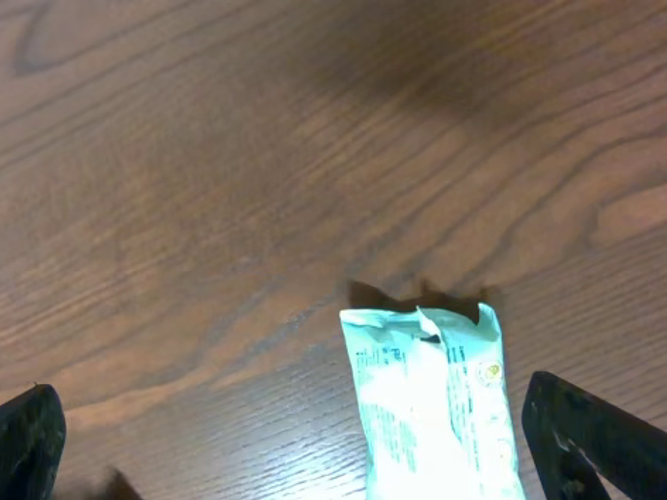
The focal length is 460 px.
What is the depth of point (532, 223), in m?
0.232
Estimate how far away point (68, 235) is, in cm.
30.5
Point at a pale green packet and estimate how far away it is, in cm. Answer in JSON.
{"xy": [426, 358], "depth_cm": 22.0}
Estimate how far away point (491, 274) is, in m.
0.237
